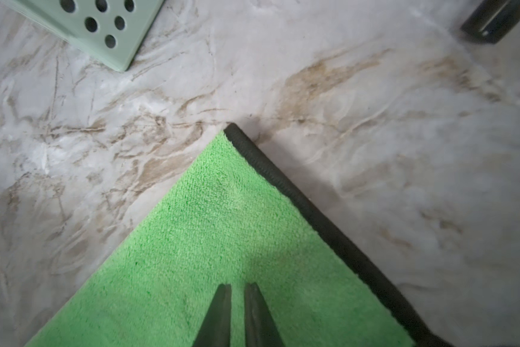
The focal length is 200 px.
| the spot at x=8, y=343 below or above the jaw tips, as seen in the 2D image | Below. |
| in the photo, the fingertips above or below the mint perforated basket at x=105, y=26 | Below. |
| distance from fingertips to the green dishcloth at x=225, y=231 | 2.8 centimetres. |
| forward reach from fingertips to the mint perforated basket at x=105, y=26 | 11.1 centimetres. |
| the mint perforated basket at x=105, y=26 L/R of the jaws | Left. |
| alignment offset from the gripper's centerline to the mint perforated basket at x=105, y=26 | 9.7 centimetres to the left / 11.4 centimetres up. |
